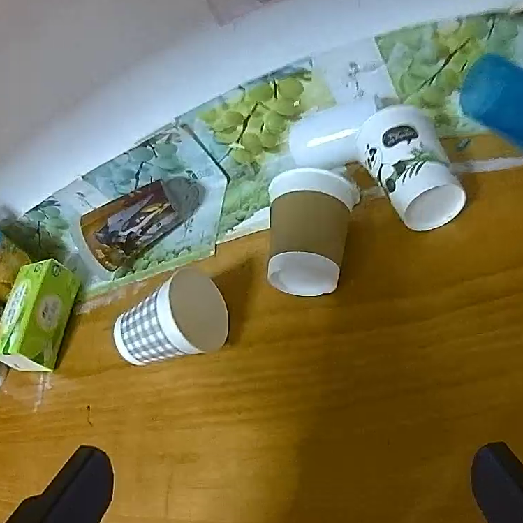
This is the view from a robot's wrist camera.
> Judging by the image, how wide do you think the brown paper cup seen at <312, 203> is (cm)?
5.6 cm
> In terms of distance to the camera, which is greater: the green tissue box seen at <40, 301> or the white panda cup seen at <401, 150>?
the green tissue box
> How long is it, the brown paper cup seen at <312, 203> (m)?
0.097 m
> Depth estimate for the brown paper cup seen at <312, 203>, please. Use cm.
30.9 cm
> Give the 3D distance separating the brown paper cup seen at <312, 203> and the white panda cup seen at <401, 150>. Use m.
0.078 m
